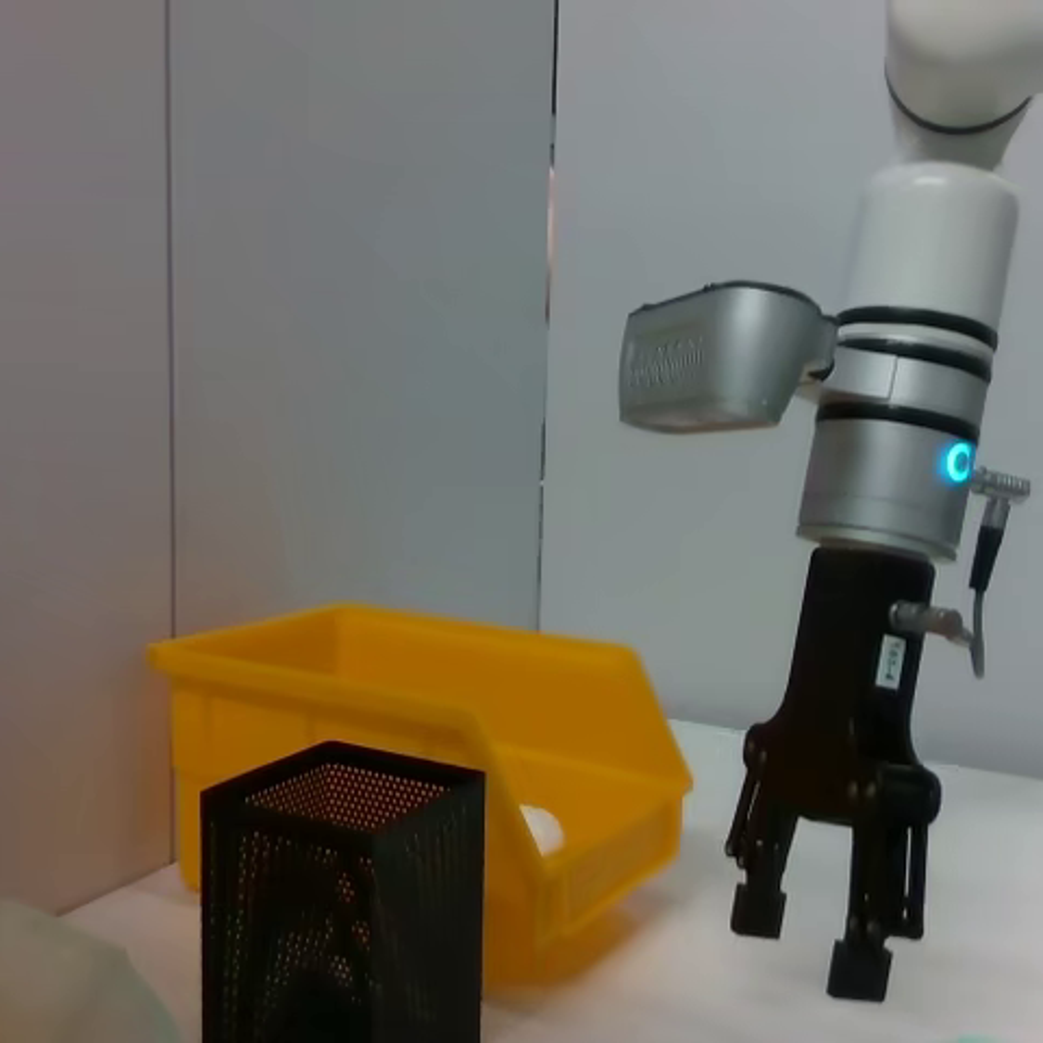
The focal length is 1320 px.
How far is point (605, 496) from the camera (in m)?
0.98
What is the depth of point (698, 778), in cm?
82.8
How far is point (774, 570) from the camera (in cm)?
94.0
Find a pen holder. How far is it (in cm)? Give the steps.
Pixel: (342, 891)
Endpoints: (200, 891), (483, 891)
Span in pixels = 483 - 200 = 283 px
Actual span ≈ 9.7 cm
Distance = focal length * actual span / span in pixels = 1320 * 9.7 / 283 = 45.2 cm
